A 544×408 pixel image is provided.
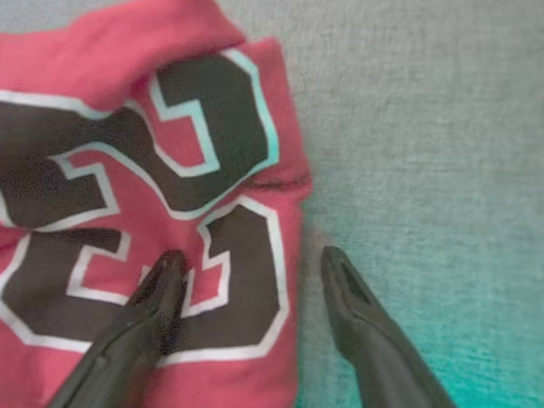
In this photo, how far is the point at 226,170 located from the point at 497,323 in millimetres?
77

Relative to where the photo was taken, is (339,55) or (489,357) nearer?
(489,357)

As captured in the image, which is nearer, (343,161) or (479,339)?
(479,339)

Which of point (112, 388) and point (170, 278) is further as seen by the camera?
point (170, 278)

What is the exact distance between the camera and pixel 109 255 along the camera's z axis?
98 mm

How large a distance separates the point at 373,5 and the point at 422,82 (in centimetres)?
4.1

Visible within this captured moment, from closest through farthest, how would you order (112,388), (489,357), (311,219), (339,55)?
(112,388) < (489,357) < (311,219) < (339,55)

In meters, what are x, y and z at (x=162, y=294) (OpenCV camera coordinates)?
(-0.028, 0.024, 0.086)

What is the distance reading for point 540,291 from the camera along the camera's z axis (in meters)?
0.084

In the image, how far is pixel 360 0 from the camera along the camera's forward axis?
13.6cm

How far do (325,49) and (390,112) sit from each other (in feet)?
0.119

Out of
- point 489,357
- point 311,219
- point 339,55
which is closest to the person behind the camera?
point 489,357

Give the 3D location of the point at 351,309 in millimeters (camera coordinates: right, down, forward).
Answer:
(19, 25, 82)

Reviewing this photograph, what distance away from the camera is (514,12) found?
0.385 feet

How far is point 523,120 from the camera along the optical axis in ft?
0.332

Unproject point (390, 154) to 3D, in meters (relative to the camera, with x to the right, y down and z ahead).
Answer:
(0.035, -0.015, 0.106)

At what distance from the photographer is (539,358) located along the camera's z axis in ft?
0.259

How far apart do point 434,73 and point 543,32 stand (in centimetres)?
3.4

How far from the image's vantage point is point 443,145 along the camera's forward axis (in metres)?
0.104

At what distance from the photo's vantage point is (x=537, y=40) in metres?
0.111

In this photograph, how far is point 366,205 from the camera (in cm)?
10.2
